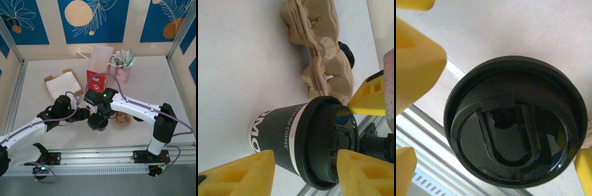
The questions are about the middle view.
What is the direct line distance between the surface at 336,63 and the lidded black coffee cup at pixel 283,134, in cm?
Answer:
roughly 20.6 centimeters
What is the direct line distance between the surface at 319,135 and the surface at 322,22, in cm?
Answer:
roughly 23.6 centimeters
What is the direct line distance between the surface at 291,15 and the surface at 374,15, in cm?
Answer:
roughly 52.8 centimeters
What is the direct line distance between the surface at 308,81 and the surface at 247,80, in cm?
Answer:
roughly 10.8 centimeters
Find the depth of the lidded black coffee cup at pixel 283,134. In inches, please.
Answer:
roughly 5.9 inches
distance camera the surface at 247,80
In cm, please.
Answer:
roughly 21.8 centimeters
